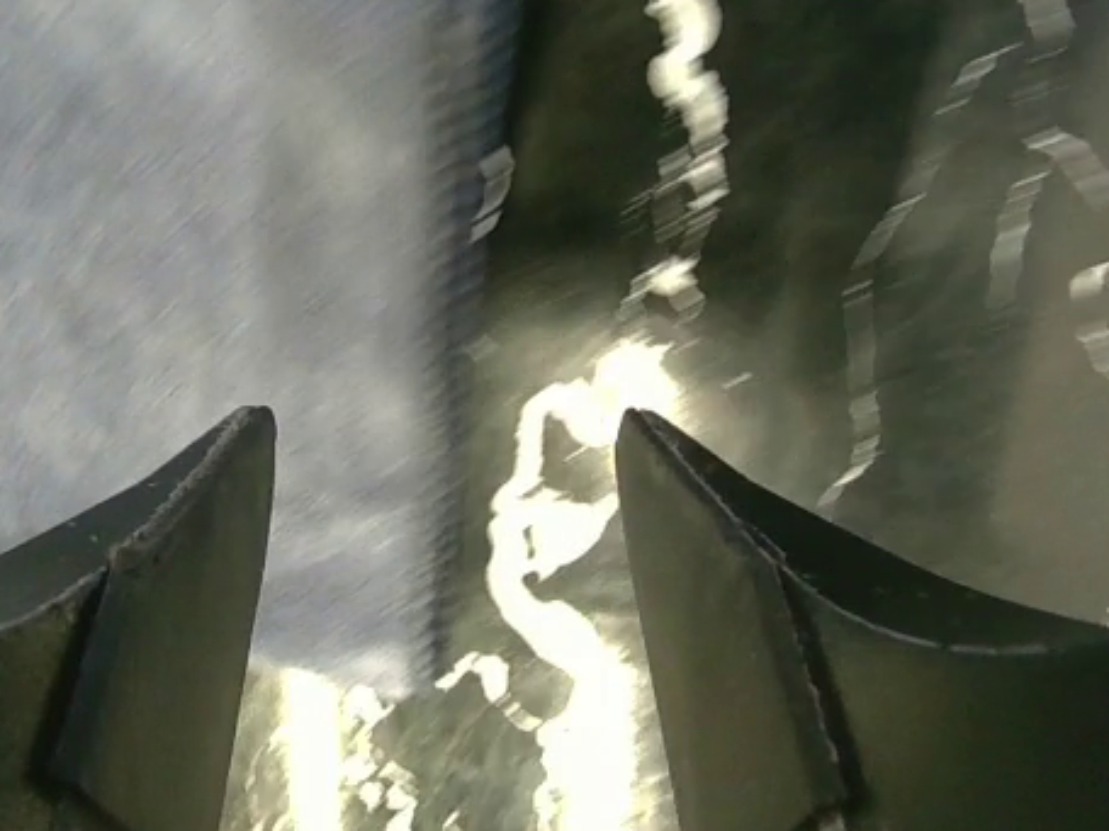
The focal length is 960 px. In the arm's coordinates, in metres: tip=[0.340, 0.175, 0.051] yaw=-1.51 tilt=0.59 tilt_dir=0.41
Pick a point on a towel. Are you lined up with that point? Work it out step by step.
Towel: pixel (86, 127)
Going straight down, the gripper lands at: (493, 342)
Error right in the image ≈ -0.083 m
Error up in the image ≈ 0.041 m
Image right, in the arm's axes = (cos(yaw), sin(yaw)) = (cos(-1.51), sin(-1.51)) = (0.061, -0.998)
Image up, in the arm's axes = (-sin(yaw), cos(yaw)) = (0.998, 0.061)
Move = error right · image right + error up · image up = -0.083 · (0.061, -0.998) + 0.041 · (0.998, 0.061) = (0.036, 0.085) m
Goal = tip + move = (0.340, 0.175) + (0.036, 0.085) = (0.376, 0.260) m
Distance to move = √(0.036² + 0.085²) = 0.092 m
Lined up (within 0.02 m)? 0.092 ≥ 0.02, so no
